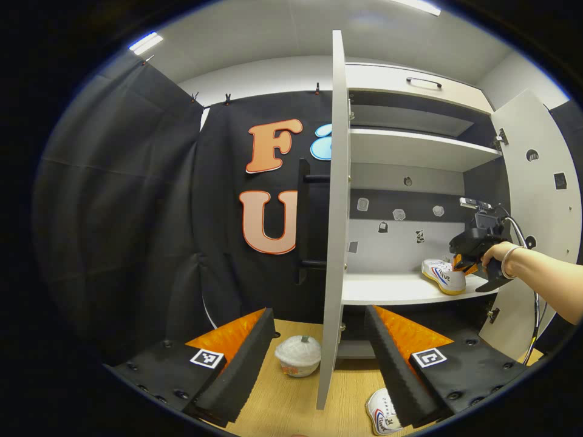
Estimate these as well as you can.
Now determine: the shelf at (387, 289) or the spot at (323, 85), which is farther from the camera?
the spot at (323, 85)
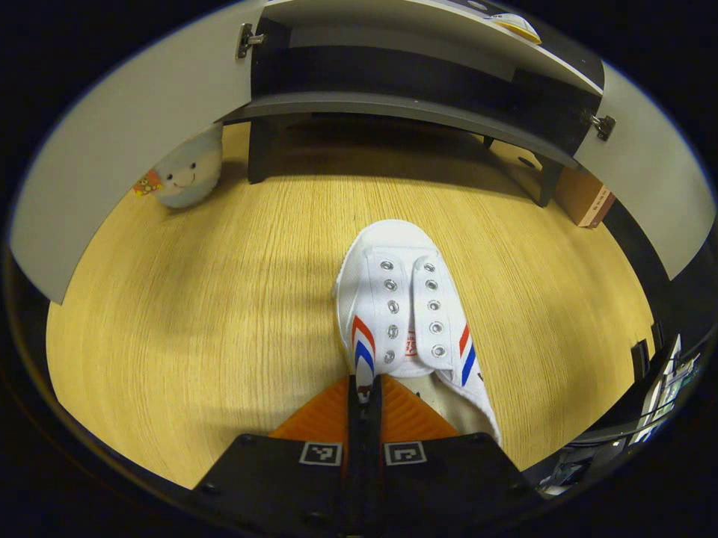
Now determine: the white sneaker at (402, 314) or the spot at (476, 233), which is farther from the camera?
the spot at (476, 233)
